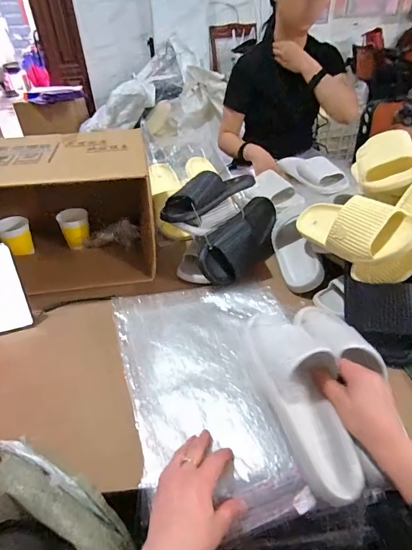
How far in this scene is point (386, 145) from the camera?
0.69 meters

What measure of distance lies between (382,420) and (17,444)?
1.502 ft

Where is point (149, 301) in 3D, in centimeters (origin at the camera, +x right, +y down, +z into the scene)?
(-11.1, 5.2, 68.6)

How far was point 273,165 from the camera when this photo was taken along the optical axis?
47.07 inches

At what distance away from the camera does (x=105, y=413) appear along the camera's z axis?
20.03 inches

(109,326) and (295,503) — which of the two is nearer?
(295,503)

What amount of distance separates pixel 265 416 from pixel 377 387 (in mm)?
161

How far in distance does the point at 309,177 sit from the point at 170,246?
1.560 ft

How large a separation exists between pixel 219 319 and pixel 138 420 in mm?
242

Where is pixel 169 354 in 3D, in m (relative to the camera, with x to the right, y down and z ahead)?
(-0.064, 0.136, 0.604)

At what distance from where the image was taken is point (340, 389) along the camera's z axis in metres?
0.47

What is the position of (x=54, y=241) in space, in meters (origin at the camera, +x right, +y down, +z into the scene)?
(-0.386, -0.084, 0.890)

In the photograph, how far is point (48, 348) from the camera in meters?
0.58

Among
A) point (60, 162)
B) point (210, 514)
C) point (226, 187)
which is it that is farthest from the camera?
point (226, 187)

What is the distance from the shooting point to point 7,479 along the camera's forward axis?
1.326 feet

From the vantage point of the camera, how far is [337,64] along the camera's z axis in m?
1.30

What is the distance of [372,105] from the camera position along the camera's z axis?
1715 mm

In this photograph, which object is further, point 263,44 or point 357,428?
point 263,44

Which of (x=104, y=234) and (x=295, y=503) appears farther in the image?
(x=104, y=234)

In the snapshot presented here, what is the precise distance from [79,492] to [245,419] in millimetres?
235

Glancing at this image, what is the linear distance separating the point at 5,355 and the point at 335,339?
0.55 meters

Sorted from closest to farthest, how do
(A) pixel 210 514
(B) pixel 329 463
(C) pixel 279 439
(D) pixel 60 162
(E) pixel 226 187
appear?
(A) pixel 210 514 < (B) pixel 329 463 < (C) pixel 279 439 < (D) pixel 60 162 < (E) pixel 226 187

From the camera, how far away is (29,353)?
22.81 inches
